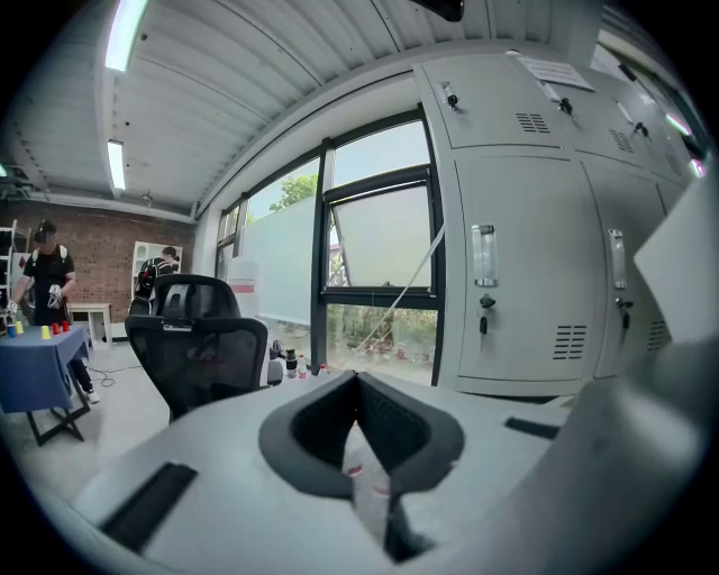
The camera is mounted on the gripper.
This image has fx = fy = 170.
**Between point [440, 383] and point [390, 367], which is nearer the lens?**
point [440, 383]

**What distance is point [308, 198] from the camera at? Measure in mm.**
approx. 1516 millimetres

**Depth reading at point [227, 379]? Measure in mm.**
approx. 464 millimetres

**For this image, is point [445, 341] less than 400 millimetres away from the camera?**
yes

